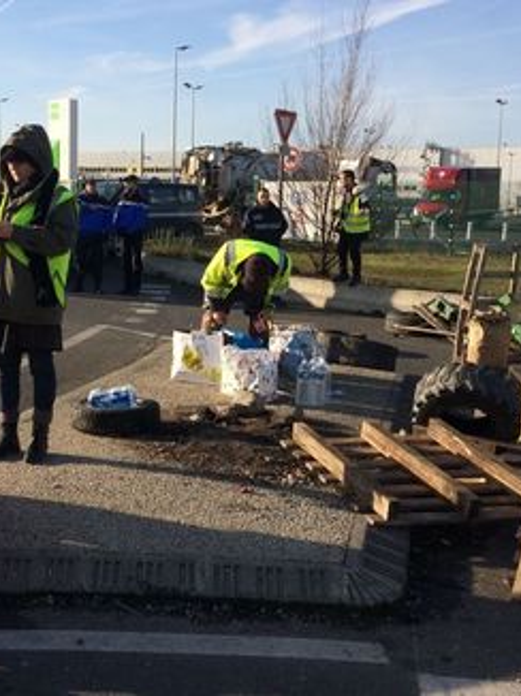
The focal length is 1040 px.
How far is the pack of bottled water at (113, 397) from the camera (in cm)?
670.7
